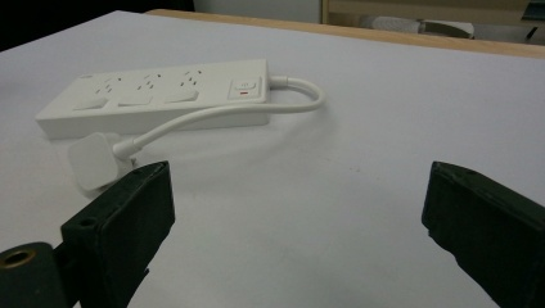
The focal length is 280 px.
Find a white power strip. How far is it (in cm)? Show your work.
Pixel: (118, 102)
Edge pixels: (43, 110), (268, 89)
Size in the image = √((268 - 43)² + (110 - 89)²) = 226 px
Physical size ≈ 21.4 cm
Depth = focal length × physical size / size in the image = 280 × 21.4 / 226 = 26.5 cm
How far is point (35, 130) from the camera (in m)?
0.282
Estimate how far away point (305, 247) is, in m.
0.160
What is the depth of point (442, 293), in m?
0.135
